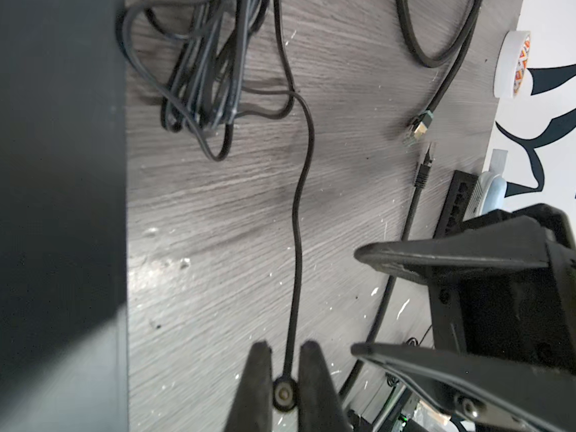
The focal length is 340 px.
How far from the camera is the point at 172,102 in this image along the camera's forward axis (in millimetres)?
108

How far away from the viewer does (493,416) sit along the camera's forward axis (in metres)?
0.15

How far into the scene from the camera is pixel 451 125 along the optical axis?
37.5cm

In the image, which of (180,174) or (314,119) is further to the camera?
(314,119)

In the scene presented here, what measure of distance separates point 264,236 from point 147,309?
64mm

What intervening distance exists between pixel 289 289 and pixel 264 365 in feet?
0.41

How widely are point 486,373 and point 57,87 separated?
0.16 metres

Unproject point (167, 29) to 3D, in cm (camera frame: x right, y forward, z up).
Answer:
(-3.9, 10.2, 5.6)

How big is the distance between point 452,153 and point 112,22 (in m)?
0.42

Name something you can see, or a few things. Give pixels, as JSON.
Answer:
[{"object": "plug", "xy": [283, 394]}]

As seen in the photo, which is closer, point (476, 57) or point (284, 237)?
point (284, 237)

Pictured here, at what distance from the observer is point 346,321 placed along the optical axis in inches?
11.52

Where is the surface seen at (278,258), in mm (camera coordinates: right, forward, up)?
(-5, 192, -21)

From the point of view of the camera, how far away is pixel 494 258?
147 millimetres

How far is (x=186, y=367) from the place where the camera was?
0.16 meters

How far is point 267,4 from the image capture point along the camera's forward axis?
125 mm

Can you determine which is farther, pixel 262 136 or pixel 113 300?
pixel 262 136

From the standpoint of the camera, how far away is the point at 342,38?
0.18m
